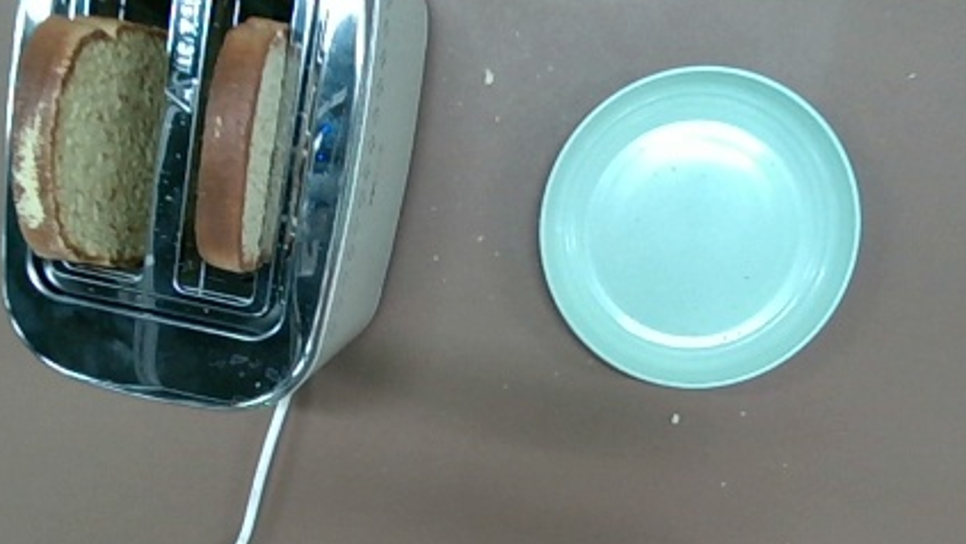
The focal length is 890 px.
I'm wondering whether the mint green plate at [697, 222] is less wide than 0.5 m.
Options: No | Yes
Yes
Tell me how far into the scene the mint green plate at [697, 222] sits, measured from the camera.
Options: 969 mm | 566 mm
566 mm
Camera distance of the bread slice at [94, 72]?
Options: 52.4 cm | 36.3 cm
36.3 cm
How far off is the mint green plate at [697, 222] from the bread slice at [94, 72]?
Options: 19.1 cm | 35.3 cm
35.3 cm
